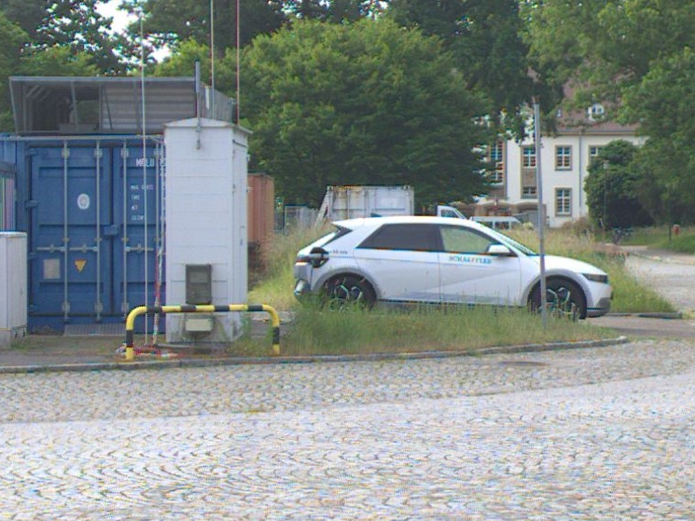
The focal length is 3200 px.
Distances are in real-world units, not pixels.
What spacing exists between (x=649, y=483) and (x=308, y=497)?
240 cm

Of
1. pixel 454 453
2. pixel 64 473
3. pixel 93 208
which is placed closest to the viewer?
pixel 64 473

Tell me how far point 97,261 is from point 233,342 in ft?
15.6

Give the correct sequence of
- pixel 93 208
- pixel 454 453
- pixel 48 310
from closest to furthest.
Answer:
pixel 454 453 → pixel 48 310 → pixel 93 208

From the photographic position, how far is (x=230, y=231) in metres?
37.1

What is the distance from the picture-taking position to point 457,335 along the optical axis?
128 ft

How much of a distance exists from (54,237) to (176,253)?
3.46 meters

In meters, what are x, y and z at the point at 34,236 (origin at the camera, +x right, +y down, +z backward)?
(-3.63, -0.27, -37.04)

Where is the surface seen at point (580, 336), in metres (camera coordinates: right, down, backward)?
(2.93, 0.96, -40.22)

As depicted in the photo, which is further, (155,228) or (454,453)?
(155,228)

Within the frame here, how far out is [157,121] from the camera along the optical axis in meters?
41.7

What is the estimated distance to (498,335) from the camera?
39240mm

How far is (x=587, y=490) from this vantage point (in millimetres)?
18930

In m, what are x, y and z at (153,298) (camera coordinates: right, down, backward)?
(-2.51, 0.50, -41.40)

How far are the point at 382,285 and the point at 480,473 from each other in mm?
25198

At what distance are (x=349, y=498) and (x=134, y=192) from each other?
23.2 m

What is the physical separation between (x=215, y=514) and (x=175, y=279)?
2403 centimetres

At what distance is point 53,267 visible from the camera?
125 feet

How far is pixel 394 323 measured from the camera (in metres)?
37.8

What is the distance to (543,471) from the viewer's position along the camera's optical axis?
68.3 feet

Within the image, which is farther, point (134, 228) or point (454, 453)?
point (134, 228)

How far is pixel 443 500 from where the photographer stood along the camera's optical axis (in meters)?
18.3
